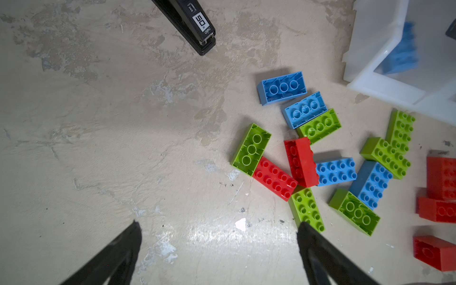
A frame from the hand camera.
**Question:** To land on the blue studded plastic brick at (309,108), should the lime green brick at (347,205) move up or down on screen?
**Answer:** up

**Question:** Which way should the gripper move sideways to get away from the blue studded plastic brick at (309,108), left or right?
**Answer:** left

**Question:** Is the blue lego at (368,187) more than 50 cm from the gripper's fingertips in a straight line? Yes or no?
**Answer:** no

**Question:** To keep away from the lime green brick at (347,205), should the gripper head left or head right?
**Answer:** left

